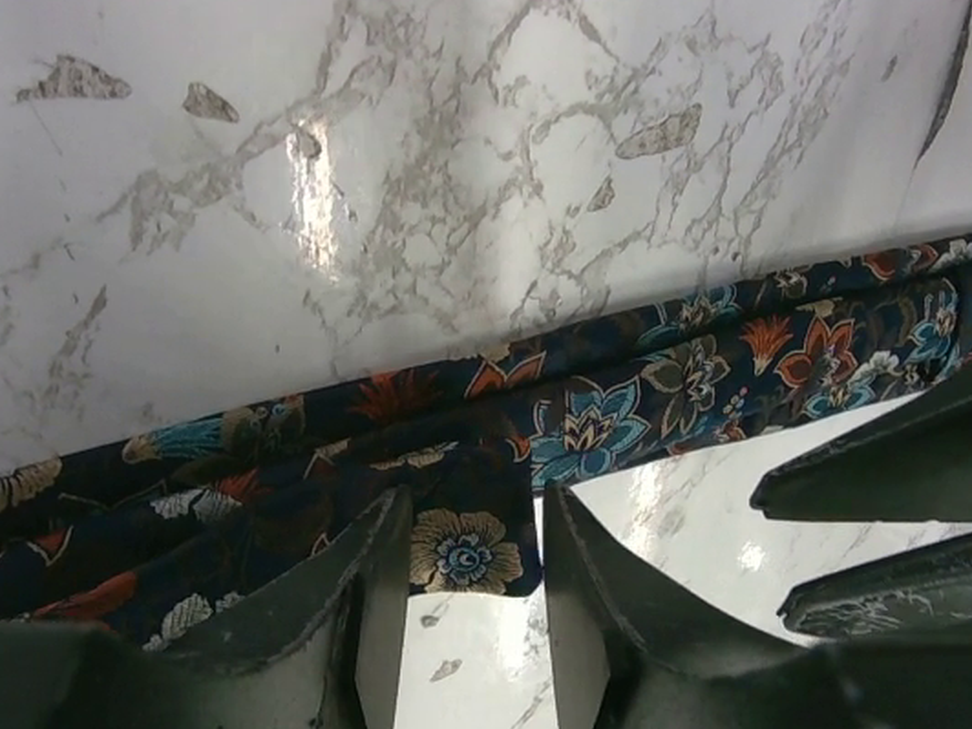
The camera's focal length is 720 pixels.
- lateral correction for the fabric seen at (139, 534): left
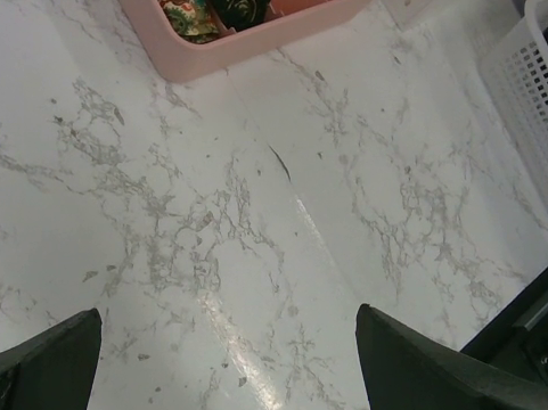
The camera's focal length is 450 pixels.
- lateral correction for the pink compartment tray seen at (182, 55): left
